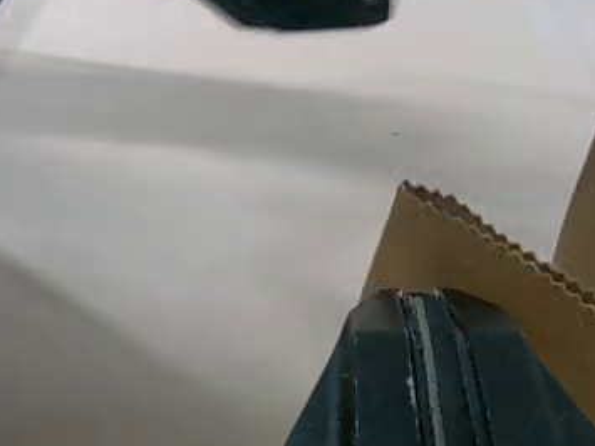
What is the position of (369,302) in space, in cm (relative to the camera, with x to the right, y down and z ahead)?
(0.9, 1.0, 8.4)

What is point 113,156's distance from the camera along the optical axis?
0.314 metres

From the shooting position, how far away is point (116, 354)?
8.97 inches

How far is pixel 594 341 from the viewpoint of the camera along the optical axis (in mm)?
84

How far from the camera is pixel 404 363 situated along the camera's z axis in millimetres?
70

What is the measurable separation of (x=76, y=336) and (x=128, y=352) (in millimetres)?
21

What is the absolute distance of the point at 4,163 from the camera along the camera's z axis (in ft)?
1.023

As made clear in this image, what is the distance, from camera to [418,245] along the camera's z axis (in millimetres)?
104

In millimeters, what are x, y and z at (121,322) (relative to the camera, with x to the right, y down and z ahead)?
(-62, 36, 239)

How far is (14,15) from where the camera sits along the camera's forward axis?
1.379 feet

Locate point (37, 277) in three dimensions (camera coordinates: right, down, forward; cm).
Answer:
(-9.8, 2.1, 25.8)

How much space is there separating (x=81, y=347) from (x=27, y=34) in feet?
0.802

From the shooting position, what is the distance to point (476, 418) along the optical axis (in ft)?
0.203

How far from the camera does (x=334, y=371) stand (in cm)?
7.5

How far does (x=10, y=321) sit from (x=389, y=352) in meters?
0.204
